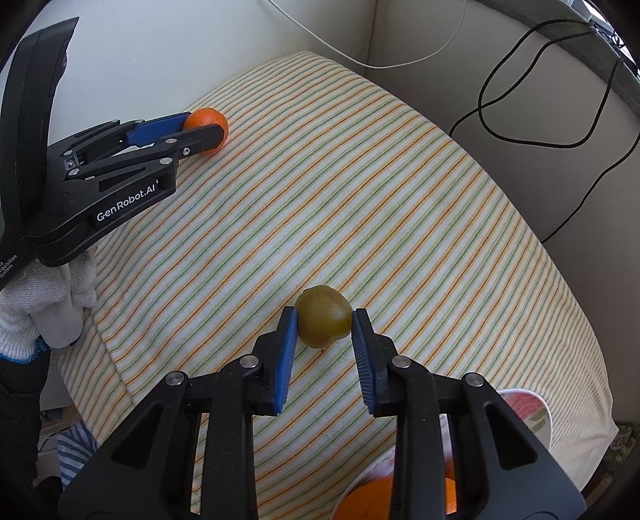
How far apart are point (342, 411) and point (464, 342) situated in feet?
0.29

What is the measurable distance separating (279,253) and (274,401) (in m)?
0.10

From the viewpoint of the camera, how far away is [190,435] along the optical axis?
0.174 ft

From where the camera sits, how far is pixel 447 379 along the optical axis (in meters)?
0.07

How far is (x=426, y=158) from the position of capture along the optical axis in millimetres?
166

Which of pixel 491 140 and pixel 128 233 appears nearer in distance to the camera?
pixel 128 233

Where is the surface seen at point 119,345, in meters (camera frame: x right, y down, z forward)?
(-0.149, 0.068, 0.126)

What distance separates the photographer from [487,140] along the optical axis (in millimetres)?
229

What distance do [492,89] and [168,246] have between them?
0.34 metres

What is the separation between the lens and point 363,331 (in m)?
0.10

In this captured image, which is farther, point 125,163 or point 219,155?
point 219,155

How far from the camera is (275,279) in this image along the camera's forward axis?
144mm

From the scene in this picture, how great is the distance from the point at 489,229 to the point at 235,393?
0.18 m

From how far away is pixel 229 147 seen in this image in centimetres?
17.0

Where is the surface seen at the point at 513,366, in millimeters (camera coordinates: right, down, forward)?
(142, 84, 126)

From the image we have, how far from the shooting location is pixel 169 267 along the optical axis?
14.5 cm

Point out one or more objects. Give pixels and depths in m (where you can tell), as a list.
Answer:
- green-brown fruit (325, 315): 0.118 m
- bowl (532, 408)

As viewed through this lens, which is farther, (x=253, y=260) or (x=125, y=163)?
(x=253, y=260)
